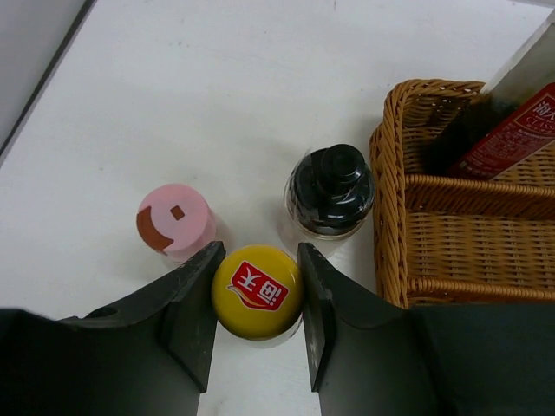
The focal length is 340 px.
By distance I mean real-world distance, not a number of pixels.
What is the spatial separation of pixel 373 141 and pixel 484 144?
0.358 feet

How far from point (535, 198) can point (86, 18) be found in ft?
1.724

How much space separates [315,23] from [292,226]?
0.292 m

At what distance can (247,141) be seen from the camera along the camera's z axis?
0.358 metres

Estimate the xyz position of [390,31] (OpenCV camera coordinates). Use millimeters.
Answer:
(146, -222, 410)

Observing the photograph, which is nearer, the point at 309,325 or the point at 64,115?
the point at 309,325

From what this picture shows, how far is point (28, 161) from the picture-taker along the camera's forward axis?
349 mm

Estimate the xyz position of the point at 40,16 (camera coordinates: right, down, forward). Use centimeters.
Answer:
(-29.6, -25.3, 43.0)

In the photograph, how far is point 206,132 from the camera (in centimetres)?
36.1

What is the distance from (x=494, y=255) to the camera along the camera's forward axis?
1.028 ft

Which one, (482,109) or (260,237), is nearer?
(482,109)

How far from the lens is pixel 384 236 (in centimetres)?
28.2

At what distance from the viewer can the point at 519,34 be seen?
0.410 meters

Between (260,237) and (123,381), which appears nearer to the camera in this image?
(123,381)

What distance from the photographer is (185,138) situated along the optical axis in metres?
0.359

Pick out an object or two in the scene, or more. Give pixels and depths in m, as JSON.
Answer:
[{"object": "pink-lidded jar", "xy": [177, 222], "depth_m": 0.219}, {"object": "dark shaker", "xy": [330, 188], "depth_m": 0.205}, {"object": "red bottle", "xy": [257, 291], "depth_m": 0.114}]

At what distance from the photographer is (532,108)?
0.689 ft

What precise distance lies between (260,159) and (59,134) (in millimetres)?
219
